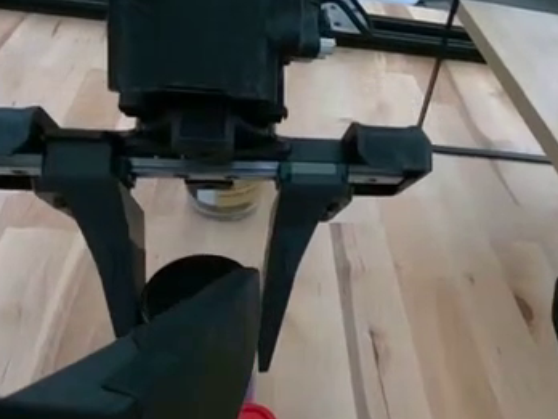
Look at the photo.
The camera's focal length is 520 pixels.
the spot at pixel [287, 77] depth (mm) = 581
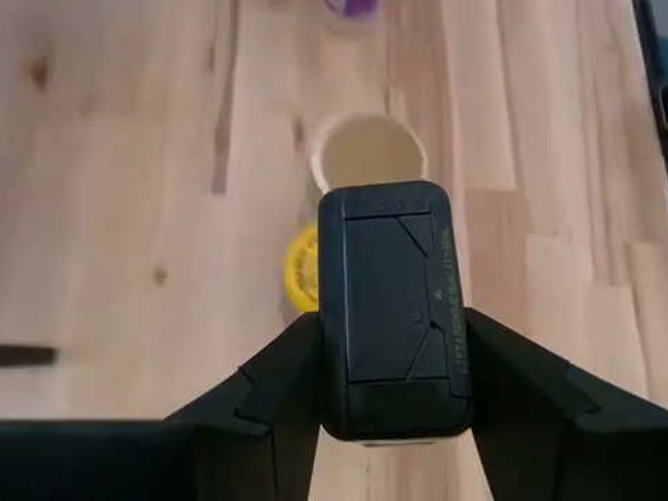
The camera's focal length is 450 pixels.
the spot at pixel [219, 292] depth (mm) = 301
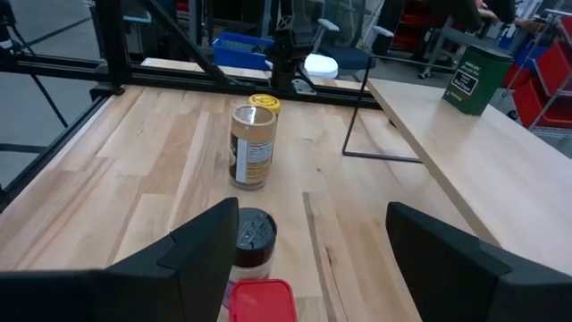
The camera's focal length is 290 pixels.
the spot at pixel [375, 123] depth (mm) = 671
